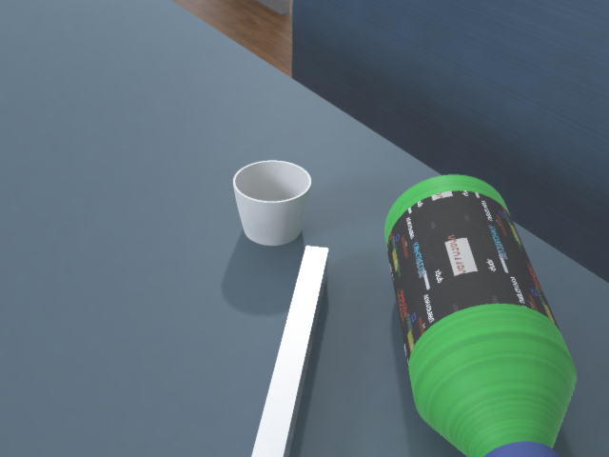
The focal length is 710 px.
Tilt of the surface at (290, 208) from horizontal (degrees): 84°
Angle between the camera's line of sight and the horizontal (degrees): 36°
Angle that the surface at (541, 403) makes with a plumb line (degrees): 48°
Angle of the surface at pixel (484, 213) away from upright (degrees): 75°
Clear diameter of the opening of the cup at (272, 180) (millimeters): 43 mm
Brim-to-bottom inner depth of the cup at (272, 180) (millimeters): 27 mm
